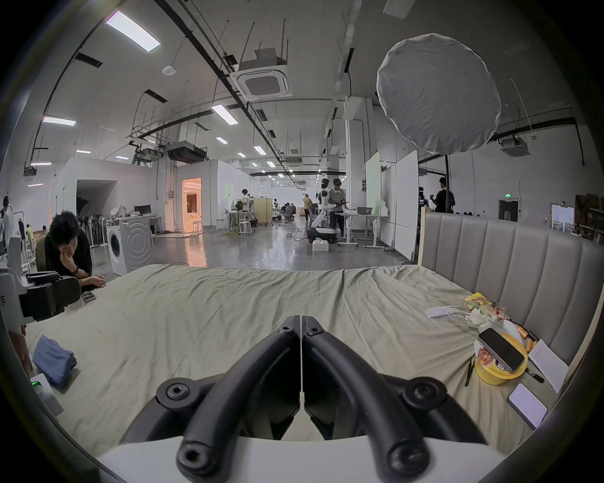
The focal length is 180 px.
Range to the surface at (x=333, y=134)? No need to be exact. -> Roughly 6.3 m.
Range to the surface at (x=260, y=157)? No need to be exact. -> Roughly 7.2 m.
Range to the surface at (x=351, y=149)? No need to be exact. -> Roughly 5.4 m.
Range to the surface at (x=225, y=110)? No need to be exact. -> Roughly 3.4 m.
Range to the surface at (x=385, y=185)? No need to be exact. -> Roughly 3.7 m.
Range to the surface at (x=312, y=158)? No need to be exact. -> Roughly 7.3 m.
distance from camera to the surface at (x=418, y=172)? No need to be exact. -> Maybe 2.1 m.
